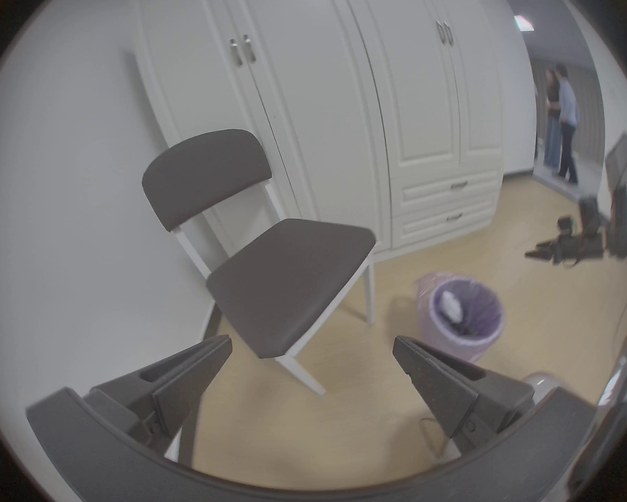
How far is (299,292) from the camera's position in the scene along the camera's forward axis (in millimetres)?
350

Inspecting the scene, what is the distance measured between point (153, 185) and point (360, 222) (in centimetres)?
77.1

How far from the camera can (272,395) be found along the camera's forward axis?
544mm

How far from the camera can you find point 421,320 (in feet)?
1.513

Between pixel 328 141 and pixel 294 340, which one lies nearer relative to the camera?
pixel 294 340

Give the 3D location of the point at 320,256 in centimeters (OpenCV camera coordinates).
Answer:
(1.6, 1.4, 42.1)

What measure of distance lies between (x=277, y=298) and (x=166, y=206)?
1.229 feet

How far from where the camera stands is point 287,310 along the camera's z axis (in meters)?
0.320

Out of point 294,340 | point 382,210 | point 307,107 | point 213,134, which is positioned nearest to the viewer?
point 294,340

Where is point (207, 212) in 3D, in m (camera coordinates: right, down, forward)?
(-0.448, -0.162, 0.682)

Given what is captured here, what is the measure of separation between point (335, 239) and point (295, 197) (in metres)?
0.328

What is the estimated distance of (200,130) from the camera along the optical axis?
497 mm

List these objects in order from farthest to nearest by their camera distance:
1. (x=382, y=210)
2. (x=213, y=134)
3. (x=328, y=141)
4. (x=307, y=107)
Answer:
(x=382, y=210) → (x=328, y=141) → (x=307, y=107) → (x=213, y=134)

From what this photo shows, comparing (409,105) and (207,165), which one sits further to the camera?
(409,105)

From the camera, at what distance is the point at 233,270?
0.474 m

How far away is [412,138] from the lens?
0.590 metres

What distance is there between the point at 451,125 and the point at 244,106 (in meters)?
0.833

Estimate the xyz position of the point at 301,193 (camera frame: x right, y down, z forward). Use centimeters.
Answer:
(-4.6, -22.7, 69.3)

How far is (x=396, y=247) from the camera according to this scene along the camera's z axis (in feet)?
2.973

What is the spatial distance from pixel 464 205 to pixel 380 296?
691 millimetres

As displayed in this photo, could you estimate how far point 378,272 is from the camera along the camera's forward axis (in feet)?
2.974

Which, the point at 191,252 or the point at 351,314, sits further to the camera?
the point at 351,314

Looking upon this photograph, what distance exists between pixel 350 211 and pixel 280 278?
0.490 metres
